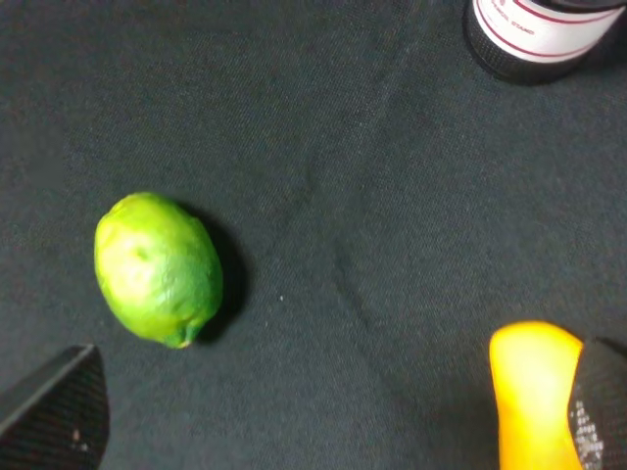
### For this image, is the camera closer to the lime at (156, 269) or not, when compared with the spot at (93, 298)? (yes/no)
Yes.

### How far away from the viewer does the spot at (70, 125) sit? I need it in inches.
It's about 14.7in away.

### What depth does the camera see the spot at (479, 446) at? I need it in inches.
Depth: 13.0in.

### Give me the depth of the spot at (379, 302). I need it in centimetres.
Maybe 34.6cm.

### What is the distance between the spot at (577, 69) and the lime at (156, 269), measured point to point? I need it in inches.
Best guess: 10.8in.

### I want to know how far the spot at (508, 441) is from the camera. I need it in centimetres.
The spot at (508, 441) sits about 29.7cm away.

